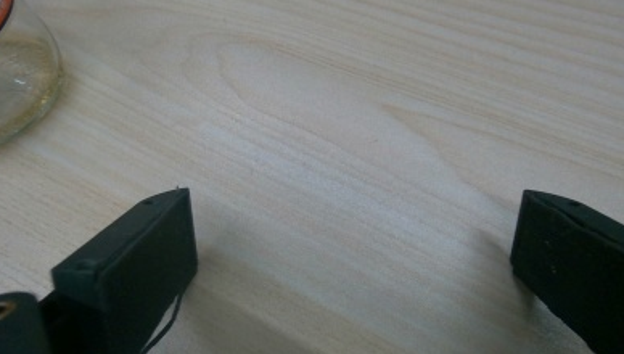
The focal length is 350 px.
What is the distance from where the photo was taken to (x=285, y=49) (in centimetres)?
13.6

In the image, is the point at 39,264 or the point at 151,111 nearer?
the point at 39,264

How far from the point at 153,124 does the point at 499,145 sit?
11.6cm

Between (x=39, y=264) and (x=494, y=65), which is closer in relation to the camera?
(x=39, y=264)

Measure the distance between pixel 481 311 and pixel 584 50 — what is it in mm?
112

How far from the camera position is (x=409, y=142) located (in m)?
0.11

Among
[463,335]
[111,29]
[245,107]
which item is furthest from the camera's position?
[111,29]

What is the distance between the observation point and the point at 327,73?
13.0cm

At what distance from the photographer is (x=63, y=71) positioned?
0.436 ft

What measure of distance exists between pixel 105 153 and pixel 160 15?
6.8cm

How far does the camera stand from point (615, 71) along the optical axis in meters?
0.13

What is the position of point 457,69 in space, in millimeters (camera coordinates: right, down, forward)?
(54, -40, 129)

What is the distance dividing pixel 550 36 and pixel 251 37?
0.12m

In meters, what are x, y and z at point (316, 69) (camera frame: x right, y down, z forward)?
(0.002, -0.040, 0.131)

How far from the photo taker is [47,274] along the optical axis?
0.10 meters

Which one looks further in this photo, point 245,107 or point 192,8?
point 192,8

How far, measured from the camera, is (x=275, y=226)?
4.02 inches

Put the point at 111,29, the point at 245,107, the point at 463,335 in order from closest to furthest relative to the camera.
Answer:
the point at 463,335 → the point at 245,107 → the point at 111,29

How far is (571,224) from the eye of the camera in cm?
6.6

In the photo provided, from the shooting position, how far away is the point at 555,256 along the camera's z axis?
0.230ft

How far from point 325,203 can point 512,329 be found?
59mm

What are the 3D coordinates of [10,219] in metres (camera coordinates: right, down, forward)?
(-0.090, 0.013, 0.106)
